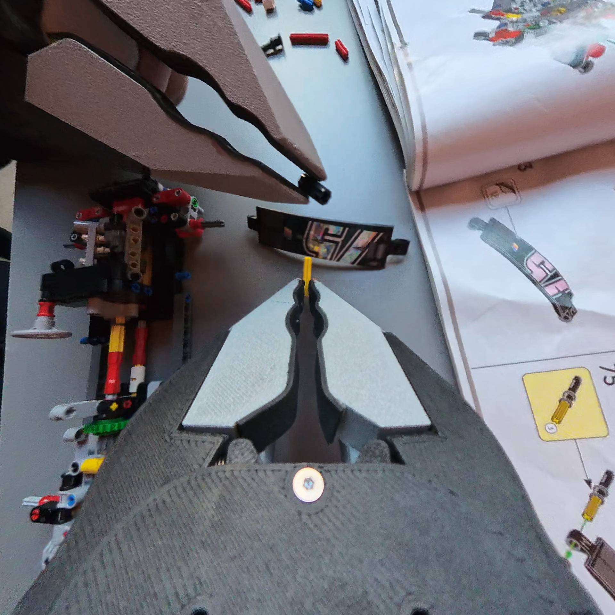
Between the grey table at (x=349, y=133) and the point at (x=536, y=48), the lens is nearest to the point at (x=536, y=48).
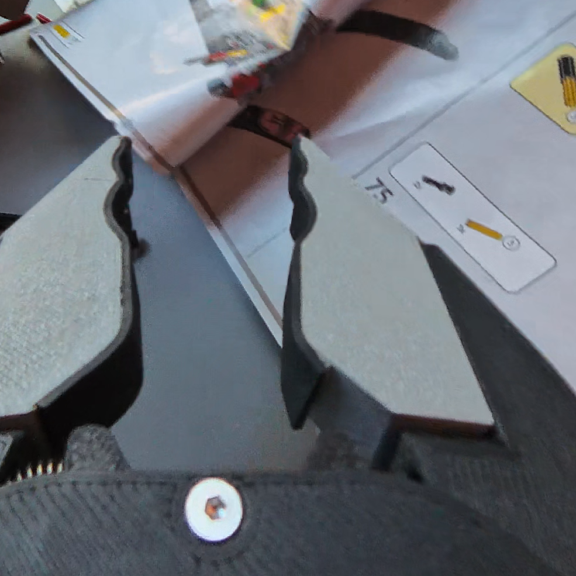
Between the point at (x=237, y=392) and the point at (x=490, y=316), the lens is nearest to the point at (x=490, y=316).
